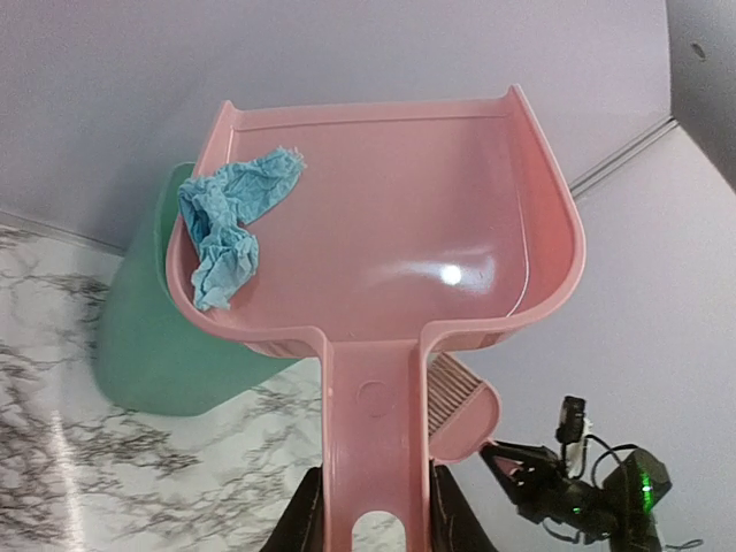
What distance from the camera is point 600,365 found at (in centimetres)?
72.1

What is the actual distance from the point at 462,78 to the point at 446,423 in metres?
0.471

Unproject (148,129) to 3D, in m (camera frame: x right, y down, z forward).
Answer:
(-0.283, -0.193, 0.403)

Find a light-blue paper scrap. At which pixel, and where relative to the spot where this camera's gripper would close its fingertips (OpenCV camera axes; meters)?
[234, 224], offset (-0.054, -0.075, 0.045)

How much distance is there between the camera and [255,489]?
494 mm

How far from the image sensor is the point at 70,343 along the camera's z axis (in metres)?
0.390

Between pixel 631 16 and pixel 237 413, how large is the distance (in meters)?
0.916

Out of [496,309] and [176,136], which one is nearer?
[496,309]

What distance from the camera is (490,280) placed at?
0.458 ft

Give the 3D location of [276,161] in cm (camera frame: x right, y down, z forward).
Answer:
(-4.1, -5.1, 15.2)

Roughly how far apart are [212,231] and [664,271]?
867mm

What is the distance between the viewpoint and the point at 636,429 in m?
0.639

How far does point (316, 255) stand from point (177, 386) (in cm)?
31.1

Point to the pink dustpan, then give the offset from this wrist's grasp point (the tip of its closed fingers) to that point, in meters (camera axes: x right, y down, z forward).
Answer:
(391,230), offset (0.005, -0.074, 0.057)

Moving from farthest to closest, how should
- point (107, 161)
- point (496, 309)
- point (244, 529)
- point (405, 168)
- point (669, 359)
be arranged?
point (669, 359) > point (244, 529) > point (107, 161) > point (405, 168) > point (496, 309)

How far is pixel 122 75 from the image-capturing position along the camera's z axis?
0.330 metres

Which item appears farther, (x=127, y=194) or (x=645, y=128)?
(x=645, y=128)

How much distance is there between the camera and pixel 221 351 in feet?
1.033

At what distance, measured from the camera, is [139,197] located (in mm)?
480
